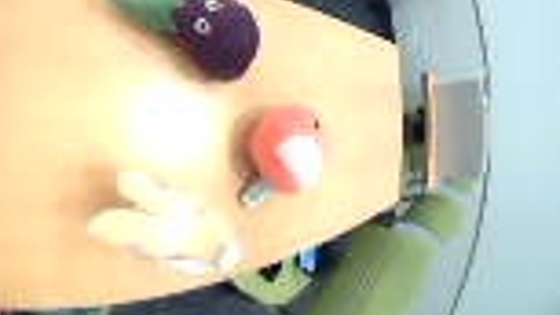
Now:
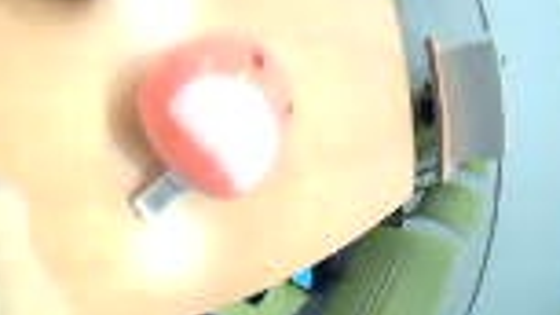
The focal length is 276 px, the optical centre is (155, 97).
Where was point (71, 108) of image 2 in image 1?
[211, 147]
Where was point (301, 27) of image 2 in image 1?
[333, 85]
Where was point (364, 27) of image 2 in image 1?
[376, 76]
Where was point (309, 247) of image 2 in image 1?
[324, 229]
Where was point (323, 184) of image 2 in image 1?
[336, 189]
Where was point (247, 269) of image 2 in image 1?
[289, 239]
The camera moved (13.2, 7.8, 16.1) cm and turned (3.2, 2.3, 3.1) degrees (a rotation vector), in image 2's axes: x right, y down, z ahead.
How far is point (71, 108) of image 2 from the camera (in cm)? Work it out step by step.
Same point in image 1: (211, 147)
Lens distortion: small
With the camera's turn undone = (211, 147) rotated by (-3.2, -2.3, -3.1) degrees = (203, 160)
Shift in x = 203 - 71 = 132 px
Pixels from centre = 203 - 155 = 48 px
Depth = (focal length * move right - pixels from centre * move ahead) / shift = (276 * 13.2 - 48 * 16.1) / 132 = (3643.2 - 772.8) / 132 = 2870.4 / 132 = 21.7 cm
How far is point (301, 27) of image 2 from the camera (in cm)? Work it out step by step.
Same point in image 1: (333, 85)
Lens distortion: too large to triangulate
Depth by eye ≈ 33.1 cm
